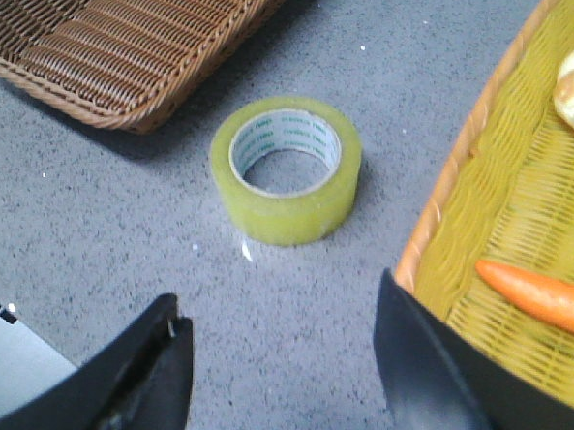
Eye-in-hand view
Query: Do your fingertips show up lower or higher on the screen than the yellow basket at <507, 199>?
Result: lower
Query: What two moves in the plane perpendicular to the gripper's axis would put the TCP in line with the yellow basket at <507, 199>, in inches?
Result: right 6.7 / down 2.2
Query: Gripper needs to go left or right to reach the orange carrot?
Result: right
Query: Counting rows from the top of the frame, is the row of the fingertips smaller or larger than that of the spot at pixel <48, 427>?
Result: smaller
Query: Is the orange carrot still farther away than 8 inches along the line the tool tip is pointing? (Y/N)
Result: N
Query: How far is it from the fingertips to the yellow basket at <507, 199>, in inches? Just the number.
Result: 11.5
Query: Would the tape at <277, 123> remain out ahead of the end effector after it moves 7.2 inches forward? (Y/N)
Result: Y
